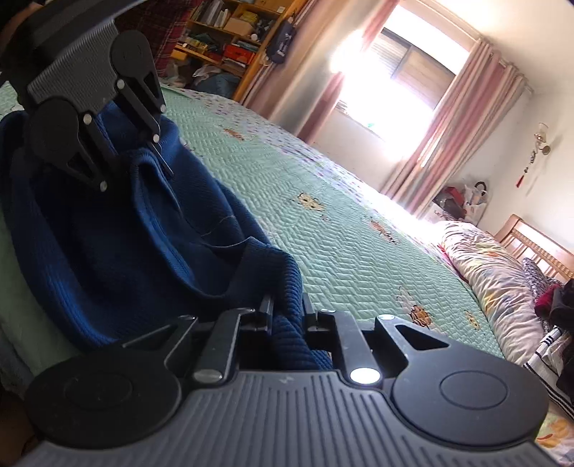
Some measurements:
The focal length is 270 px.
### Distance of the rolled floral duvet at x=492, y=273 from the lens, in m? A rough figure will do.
0.8 meters.

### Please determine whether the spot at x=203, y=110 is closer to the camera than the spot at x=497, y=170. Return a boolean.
True

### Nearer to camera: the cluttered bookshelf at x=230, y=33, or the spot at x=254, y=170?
The spot at x=254, y=170.

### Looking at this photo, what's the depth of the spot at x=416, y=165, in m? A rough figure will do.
2.2 meters.

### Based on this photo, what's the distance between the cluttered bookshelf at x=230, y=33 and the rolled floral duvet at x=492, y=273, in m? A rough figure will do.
2.5 meters.

